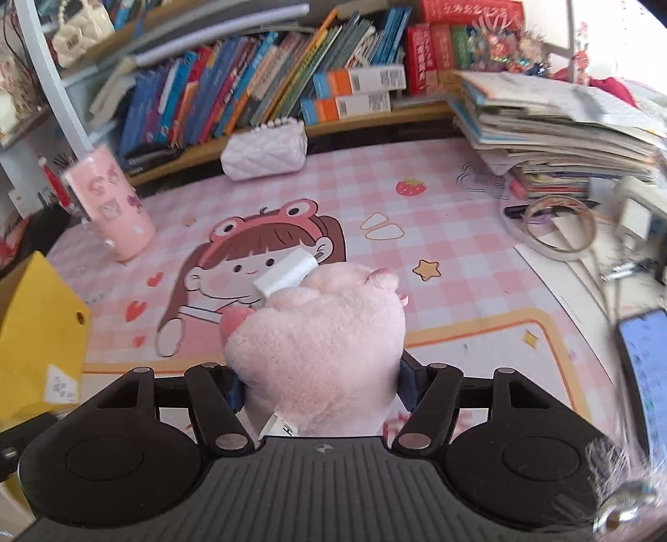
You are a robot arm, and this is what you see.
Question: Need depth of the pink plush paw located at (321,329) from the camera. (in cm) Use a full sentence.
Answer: From where the picture was taken, the pink plush paw located at (321,329) is about 10.3 centimetres away.

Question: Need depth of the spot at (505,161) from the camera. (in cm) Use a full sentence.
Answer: From where the picture was taken, the spot at (505,161) is about 29.5 centimetres away.

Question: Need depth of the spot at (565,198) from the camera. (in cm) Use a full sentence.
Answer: From where the picture was taken, the spot at (565,198) is about 25.6 centimetres away.

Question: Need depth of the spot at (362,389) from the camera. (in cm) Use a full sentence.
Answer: From where the picture was taken, the spot at (362,389) is about 10.2 centimetres away.

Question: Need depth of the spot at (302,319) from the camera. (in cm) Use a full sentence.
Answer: From where the picture was taken, the spot at (302,319) is about 10.5 centimetres away.

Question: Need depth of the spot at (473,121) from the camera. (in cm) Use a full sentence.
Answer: From where the picture was taken, the spot at (473,121) is about 30.7 centimetres away.

